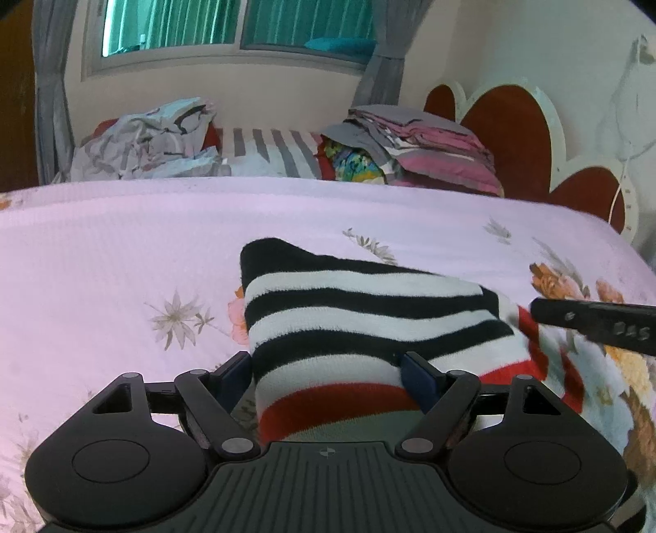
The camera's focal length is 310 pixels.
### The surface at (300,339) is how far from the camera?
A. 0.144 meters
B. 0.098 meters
A.

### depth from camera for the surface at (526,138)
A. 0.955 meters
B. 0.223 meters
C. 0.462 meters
A.

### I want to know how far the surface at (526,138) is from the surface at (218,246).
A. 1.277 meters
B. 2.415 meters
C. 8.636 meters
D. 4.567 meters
A.

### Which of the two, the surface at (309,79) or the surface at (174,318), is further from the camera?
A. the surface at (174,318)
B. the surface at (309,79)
B.

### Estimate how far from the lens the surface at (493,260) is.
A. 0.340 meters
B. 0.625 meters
A.

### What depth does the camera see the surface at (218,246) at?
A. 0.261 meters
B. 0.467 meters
A.

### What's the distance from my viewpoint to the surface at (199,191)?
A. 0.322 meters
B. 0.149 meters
A.

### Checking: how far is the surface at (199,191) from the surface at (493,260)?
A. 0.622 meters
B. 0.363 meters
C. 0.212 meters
B.

